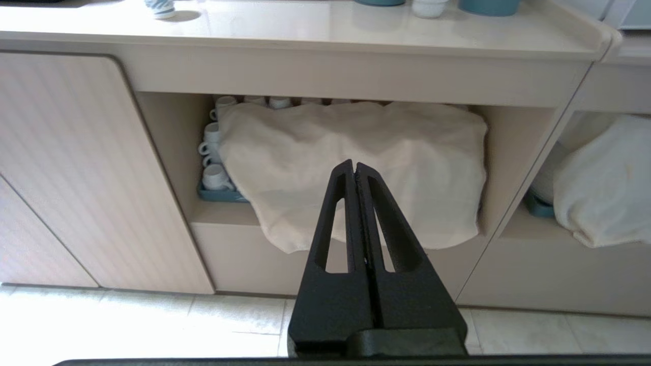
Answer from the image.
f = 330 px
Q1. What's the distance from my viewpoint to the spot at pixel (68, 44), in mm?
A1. 565 millimeters.

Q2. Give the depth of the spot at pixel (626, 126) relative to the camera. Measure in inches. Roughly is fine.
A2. 29 inches.

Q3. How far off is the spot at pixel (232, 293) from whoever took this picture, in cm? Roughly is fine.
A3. 116 centimeters.

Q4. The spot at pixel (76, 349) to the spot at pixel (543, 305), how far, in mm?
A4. 1517 millimeters.

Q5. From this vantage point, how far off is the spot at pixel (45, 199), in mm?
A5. 831 millimeters.

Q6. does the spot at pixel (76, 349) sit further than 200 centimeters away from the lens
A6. No.

